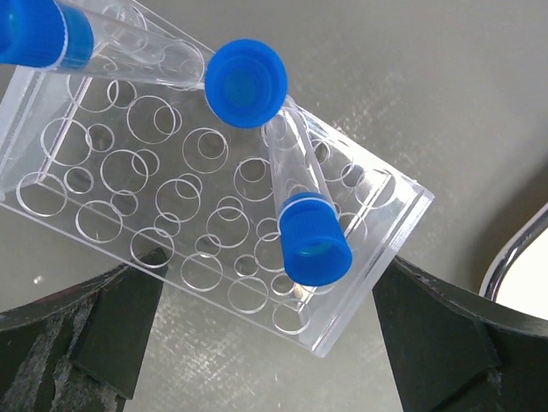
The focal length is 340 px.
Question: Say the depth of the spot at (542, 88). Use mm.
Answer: 151 millimeters, roughly.

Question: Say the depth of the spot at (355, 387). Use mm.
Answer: 182 millimeters, roughly.

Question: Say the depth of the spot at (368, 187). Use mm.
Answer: 153 millimeters, roughly.

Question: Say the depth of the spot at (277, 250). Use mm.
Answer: 157 millimeters, roughly.

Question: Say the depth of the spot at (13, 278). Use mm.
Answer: 147 millimeters, roughly.

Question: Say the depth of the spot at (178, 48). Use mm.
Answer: 116 millimeters, roughly.

